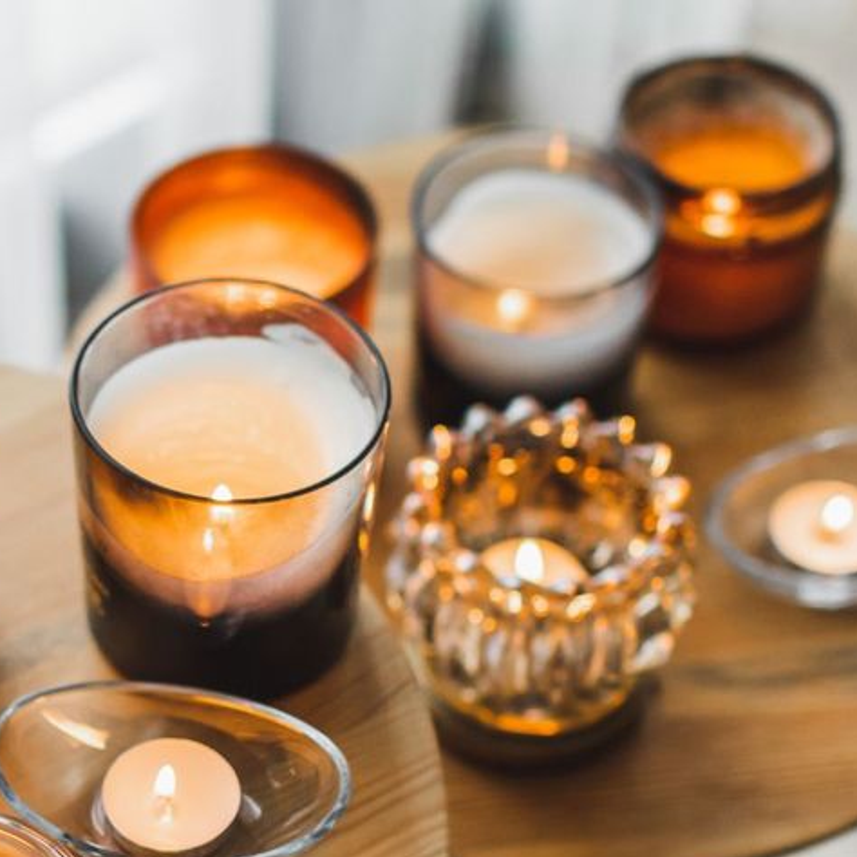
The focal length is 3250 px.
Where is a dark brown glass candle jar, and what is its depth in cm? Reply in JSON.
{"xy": [736, 192], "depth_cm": 103.3}
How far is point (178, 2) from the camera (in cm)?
142.5
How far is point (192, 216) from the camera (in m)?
1.056
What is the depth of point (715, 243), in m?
1.040
